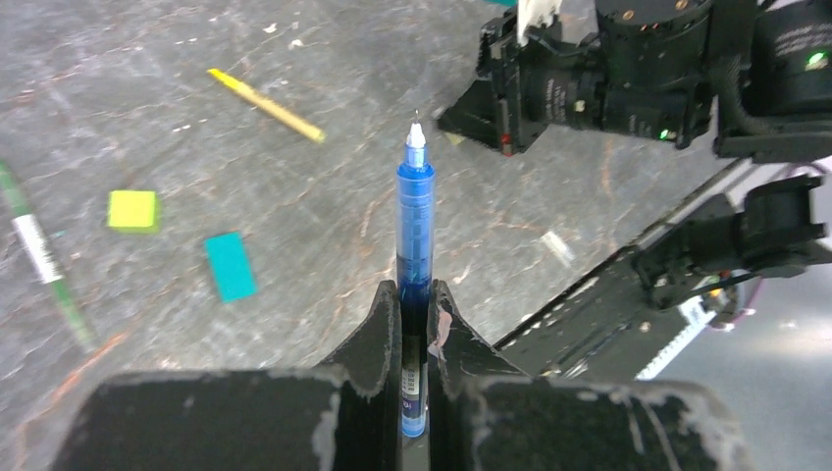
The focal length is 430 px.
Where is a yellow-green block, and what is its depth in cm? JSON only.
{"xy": [133, 205], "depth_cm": 29.0}
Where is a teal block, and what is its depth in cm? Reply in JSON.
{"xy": [224, 245], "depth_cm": 31.7}
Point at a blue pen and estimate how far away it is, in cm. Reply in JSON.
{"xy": [414, 210], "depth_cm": 10.2}
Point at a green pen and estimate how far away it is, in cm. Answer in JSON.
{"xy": [25, 221], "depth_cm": 28.2}
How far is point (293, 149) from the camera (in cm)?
36.3
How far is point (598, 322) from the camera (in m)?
0.445
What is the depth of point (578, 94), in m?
0.283
